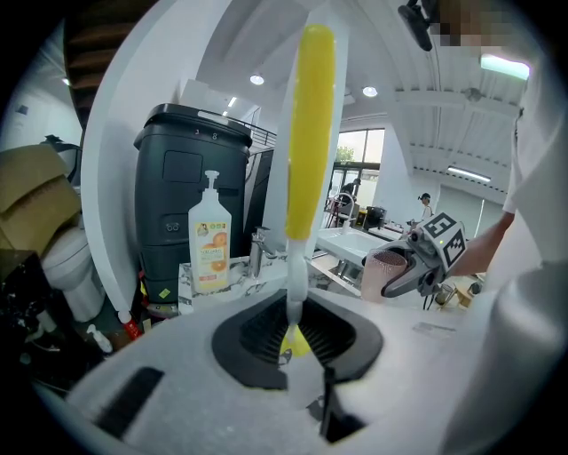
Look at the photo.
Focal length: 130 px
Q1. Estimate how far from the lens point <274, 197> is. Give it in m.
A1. 0.651 metres

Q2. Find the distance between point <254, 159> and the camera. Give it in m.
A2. 1.048 metres

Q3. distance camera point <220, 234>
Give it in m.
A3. 0.294 metres

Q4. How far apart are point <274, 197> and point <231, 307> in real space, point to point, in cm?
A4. 61.0 centimetres

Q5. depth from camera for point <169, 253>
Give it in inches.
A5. 18.8 inches

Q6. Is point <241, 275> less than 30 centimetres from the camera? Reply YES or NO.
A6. NO

